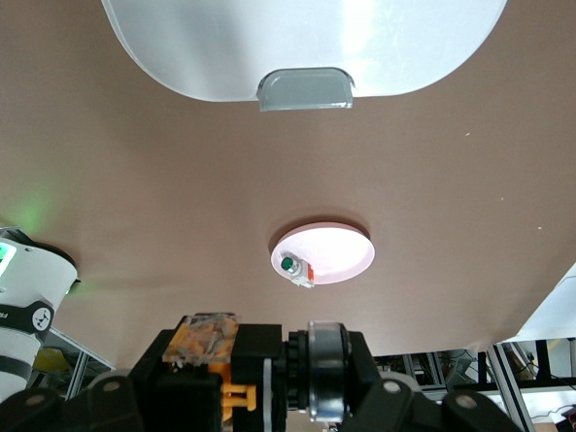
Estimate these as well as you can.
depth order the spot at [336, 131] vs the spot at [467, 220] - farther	The spot at [467, 220]
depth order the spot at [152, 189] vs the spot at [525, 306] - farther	The spot at [525, 306]
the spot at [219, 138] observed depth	48cm
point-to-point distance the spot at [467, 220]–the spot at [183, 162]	46cm
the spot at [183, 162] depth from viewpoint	51cm
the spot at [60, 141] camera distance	47cm
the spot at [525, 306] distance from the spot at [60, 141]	100cm
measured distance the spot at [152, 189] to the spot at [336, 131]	28cm
